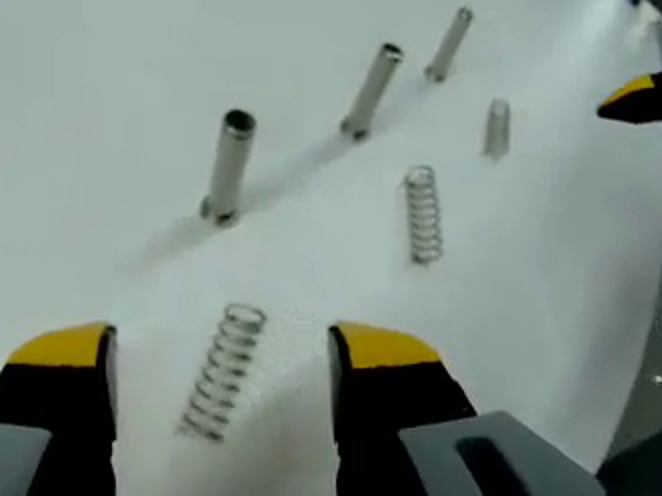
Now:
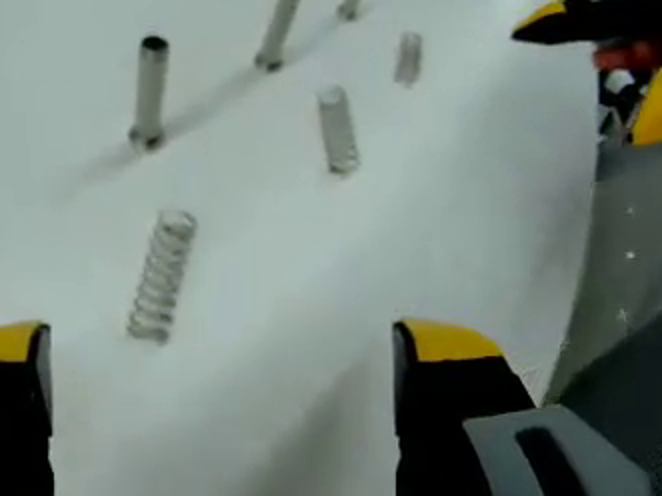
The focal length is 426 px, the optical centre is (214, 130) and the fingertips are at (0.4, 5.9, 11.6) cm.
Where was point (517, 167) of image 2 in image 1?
[589, 254]
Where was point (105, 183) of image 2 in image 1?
[169, 257]
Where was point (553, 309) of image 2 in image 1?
[607, 402]
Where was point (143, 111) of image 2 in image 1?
[218, 186]
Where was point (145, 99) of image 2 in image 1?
[221, 174]
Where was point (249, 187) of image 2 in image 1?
[325, 275]
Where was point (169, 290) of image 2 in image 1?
[228, 390]
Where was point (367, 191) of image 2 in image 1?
[446, 282]
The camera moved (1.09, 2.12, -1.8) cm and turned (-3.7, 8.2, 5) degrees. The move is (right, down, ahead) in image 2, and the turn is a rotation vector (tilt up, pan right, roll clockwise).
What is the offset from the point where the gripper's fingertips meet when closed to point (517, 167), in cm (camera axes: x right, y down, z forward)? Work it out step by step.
Same point in image 1: (589, 254)
Lens distortion: too large to triangulate
Estimated depth ≈ 24.5 cm
Right of the camera ≈ 21.3 cm
Down from the camera ≈ 2.6 cm
Offset = (right, down, depth) - fingertips = (21.3, 2.6, 24.5) - (0.4, 5.9, 11.6) = (20.9, -3.3, 12.9) cm
If I closed now, would that point be between the fingertips? no
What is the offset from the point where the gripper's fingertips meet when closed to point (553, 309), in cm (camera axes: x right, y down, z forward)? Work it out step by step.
Same point in image 1: (607, 402)
Lens distortion: too large to triangulate
Estimated depth ≈ 17.3 cm
Right of the camera ≈ 19.7 cm
Down from the camera ≈ 10.4 cm
Offset = (right, down, depth) - fingertips = (19.7, 10.4, 17.3) - (0.4, 5.9, 11.6) = (19.3, 4.5, 5.7) cm
If I closed now, would that point be between the fingertips? no
